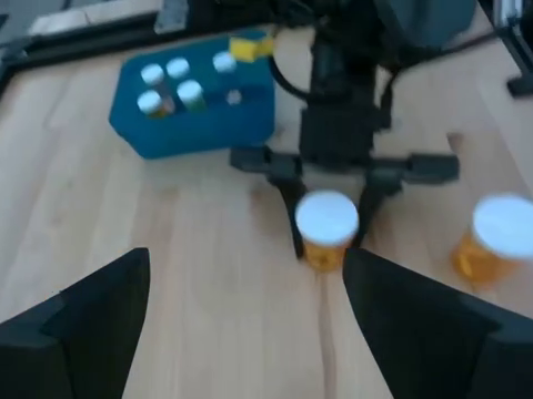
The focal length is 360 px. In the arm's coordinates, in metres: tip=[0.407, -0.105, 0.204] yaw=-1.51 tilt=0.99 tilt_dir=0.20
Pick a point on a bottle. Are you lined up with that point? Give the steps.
Bottle: pixel (508, 239)
Spot straight below the gripper: (287, 383)
Error right in the image ≈ 0.153 m
Error up in the image ≈ 0.067 m
Image right, in the arm's axes = (cos(yaw), sin(yaw)) = (cos(-1.51), sin(-1.51)) = (0.061, -0.998)
Image up, in the arm's axes = (-sin(yaw), cos(yaw)) = (0.998, 0.061)
Move = error right * image right + error up * image up = 0.153 * (0.061, -0.998) + 0.067 * (0.998, 0.061) = (0.076, -0.149) m
New position = tip + move = (0.407, -0.105) + (0.076, -0.149) = (0.483, -0.254) m
Distance to move = sqrt(0.076^2 + (-0.149)^2) = 0.167 m
Lined up (within 0.02 m)? 0.167 >= 0.02, so no
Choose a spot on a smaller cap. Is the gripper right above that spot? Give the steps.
Smaller cap: pixel (177, 67)
Spot straight below the gripper: (287, 383)
Error right in the image ≈ -0.086 m
Error up in the image ≈ 0.330 m
Image right, in the arm's axes = (cos(yaw), sin(yaw)) = (cos(-1.51), sin(-1.51)) = (0.061, -0.998)
Image up, in the arm's axes = (-sin(yaw), cos(yaw)) = (0.998, 0.061)
Move = error right * image right + error up * image up = -0.086 * (0.061, -0.998) + 0.330 * (0.998, 0.061) = (0.324, 0.106) m
New position = tip + move = (0.407, -0.105) + (0.324, 0.106) = (0.731, 0.001) m
Distance to move = sqrt(0.324^2 + 0.106^2) = 0.341 m
Lined up (within 0.02 m)? 0.341 >= 0.02, so no
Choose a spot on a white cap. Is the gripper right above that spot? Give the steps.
White cap: pixel (325, 214)
Spot straight below the gripper: (287, 383)
Error right in the image ≈ 0.044 m
Error up in the image ≈ 0.103 m
Image right, in the arm's axes = (cos(yaw), sin(yaw)) = (cos(-1.51), sin(-1.51)) = (0.061, -0.998)
Image up, in the arm's axes = (-sin(yaw), cos(yaw)) = (0.998, 0.061)
Move = error right * image right + error up * image up = 0.044 * (0.061, -0.998) + 0.103 * (0.998, 0.061) = (0.105, -0.038) m
New position = tip + move = (0.407, -0.105) + (0.105, -0.038) = (0.512, -0.143) m
Distance to move = sqrt(0.105^2 + (-0.038)^2) = 0.112 m
Lined up (within 0.02 m)? 0.112 >= 0.02, so no
